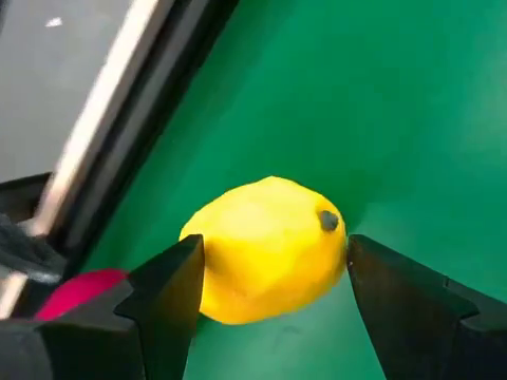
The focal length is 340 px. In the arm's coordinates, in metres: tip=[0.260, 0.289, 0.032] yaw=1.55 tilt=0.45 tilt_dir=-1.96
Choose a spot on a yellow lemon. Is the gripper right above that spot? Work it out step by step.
Yellow lemon: at (268, 248)
Spot straight below the gripper: (281, 252)
Error right in the picture ≈ -0.002 m
Error up in the picture ≈ 0.003 m
Picture right, in the arm's axes = (cos(yaw), sin(yaw)) = (cos(1.55), sin(1.55)) = (0.021, 1.000)
Picture up, in the arm's axes = (-sin(yaw), cos(yaw)) = (-1.000, 0.021)
Move = error right × picture right + error up × picture up = -0.002 × (0.021, 1.000) + 0.003 × (-1.000, 0.021) = (-0.003, -0.002) m
Target = tip + move = (0.260, 0.289) + (-0.003, -0.002) = (0.257, 0.287) m
Length of the move = √((-0.003)² + (-0.002)²) = 0.004 m
Lined up (within 0.02 m)? 0.004 < 0.02, so yes
